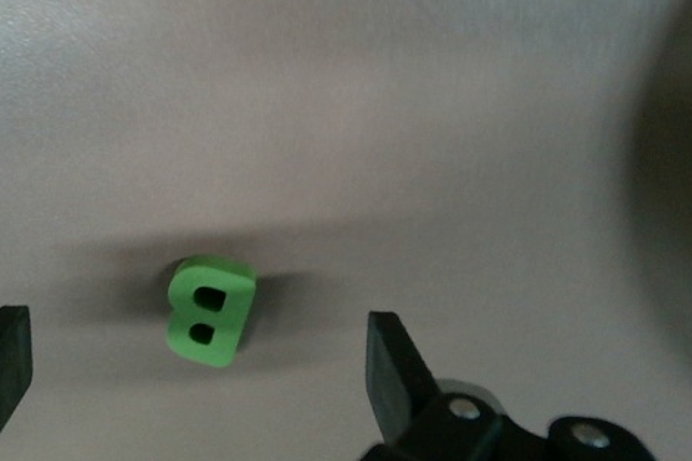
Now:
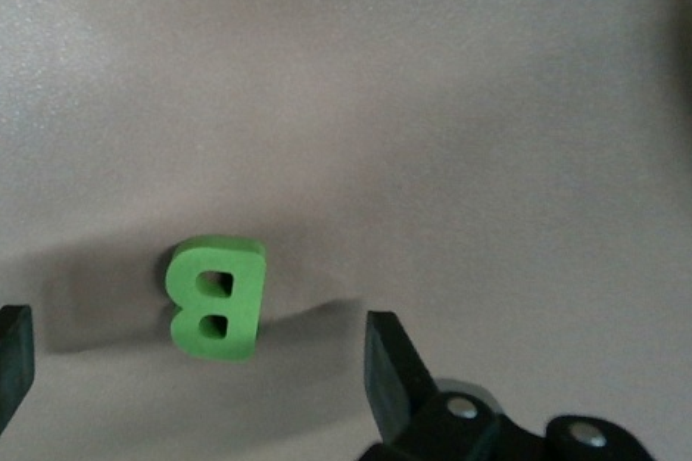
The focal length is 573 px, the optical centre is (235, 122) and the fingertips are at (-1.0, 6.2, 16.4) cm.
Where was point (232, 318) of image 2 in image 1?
[219, 329]
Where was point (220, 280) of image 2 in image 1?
[213, 296]
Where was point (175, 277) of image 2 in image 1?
[176, 288]
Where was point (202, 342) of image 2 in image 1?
[190, 345]
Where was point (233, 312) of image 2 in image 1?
[220, 325]
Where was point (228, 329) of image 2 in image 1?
[214, 337]
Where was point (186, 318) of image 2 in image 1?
[180, 323]
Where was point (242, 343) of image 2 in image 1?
[224, 351]
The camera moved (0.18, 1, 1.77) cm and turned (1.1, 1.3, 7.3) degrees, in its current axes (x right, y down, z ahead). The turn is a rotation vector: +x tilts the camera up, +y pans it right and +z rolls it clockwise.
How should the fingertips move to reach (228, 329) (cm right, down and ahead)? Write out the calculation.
Same point in image 1: (214, 337)
Lens distortion: small, but there's too little parallax to triangulate reliably
Depth: about 14.9 cm
Right of the camera = (x - centre x) * depth / focal length = (228 - 235) * 14.9 / 573 = -0.2 cm
Down from the camera = (y - centre y) * depth / focal length = (329 - 122) * 14.9 / 573 = 5.4 cm
From the fingertips = (right, down, depth) - fingertips = (-0.2, 5.4, 14.9) - (-1.0, 6.2, 16.4) = (0.8, -0.8, -1.5) cm
Between the fingers? yes
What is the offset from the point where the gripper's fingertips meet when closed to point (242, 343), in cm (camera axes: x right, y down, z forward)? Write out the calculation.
Same point in image 1: (224, 351)
Lens distortion: small, but there's too little parallax to triangulate reliably
Depth: about 14.9 cm
Right of the camera = (x - centre x) * depth / focal length = (242 - 235) * 14.9 / 573 = 0.2 cm
Down from the camera = (y - centre y) * depth / focal length = (343 - 122) * 14.9 / 573 = 5.7 cm
From the fingertips = (right, down, depth) - fingertips = (0.2, 5.7, 14.9) - (-1.0, 6.2, 16.4) = (1.2, -0.5, -1.5) cm
Between the fingers? yes
